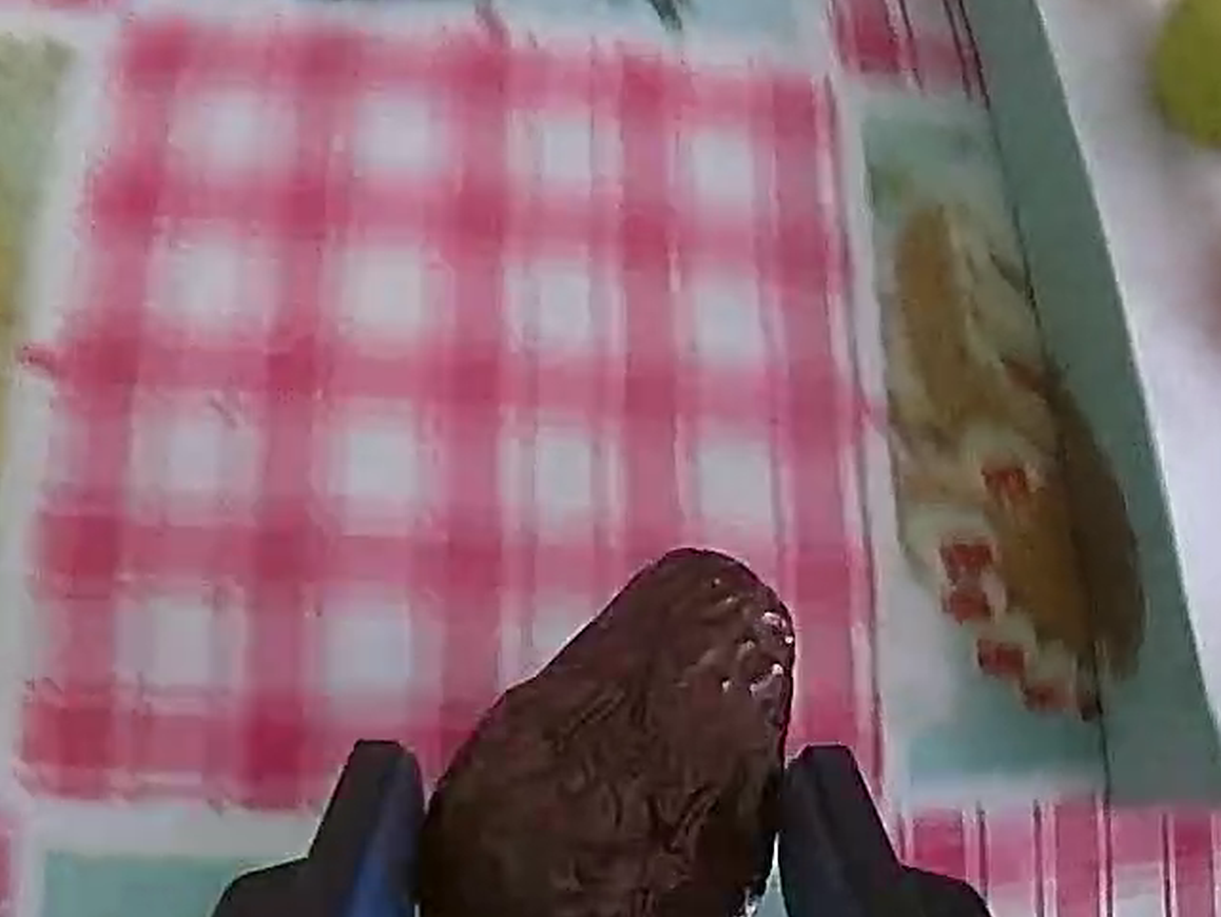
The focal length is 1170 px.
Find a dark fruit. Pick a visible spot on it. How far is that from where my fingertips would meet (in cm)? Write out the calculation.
Where the fingertips would meet: pixel (584, 769), depth ≈ 13.1 cm
Dark fruit: pixel (603, 830), depth ≈ 10.6 cm
Ahead = object depth - fingertip depth = 10.6 - 13.1 = -2.5 cm
Right of the fingertips ≈ 0.2 cm
Down from the fingertips ≈ -0.1 cm
Total distance = √(ahead² + right² + down²) = √((-2.5)² + 0.2² + (-0.1)²) = 2.5 cm
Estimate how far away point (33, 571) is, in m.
0.146
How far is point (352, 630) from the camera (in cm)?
15.4
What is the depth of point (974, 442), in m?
0.183
